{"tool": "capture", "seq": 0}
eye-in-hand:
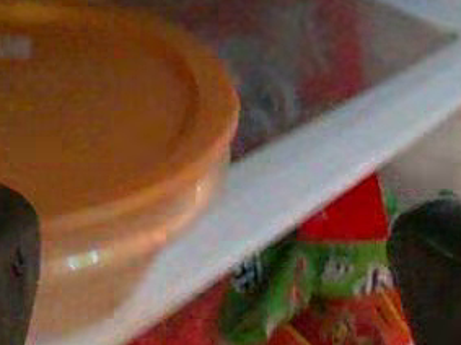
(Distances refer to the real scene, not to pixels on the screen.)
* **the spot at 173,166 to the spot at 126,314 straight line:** 2.0 in.
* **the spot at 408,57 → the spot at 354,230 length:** 4.2 in.
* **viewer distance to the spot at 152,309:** 7.5 in.
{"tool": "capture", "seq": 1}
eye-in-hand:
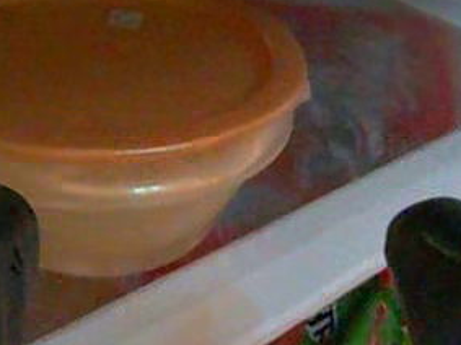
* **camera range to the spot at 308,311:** 8.1 in.
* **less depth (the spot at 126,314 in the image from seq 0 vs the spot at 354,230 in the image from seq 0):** The spot at 126,314 in the image from seq 0.
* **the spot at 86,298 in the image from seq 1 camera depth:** 7.6 in.
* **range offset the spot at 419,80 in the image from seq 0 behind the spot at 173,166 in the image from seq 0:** 7.3 in.
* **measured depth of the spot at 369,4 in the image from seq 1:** 16.9 in.
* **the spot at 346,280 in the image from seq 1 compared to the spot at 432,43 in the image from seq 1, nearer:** The spot at 346,280 in the image from seq 1.
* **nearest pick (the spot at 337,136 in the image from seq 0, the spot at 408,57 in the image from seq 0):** The spot at 337,136 in the image from seq 0.
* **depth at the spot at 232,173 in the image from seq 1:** 7.1 in.
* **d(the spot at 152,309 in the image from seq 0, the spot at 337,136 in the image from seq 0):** 5.2 in.
